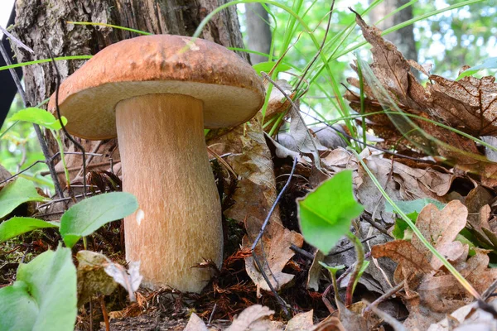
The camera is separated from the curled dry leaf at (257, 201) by 0.326 m.
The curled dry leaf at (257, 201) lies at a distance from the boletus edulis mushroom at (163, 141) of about 0.066 m.
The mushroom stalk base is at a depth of 0.303 m.
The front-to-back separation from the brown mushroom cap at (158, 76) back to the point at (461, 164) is 0.084 m.
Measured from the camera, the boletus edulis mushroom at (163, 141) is 0.306 m away.
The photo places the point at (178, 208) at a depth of 0.302 m.
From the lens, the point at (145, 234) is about 0.296 m away.
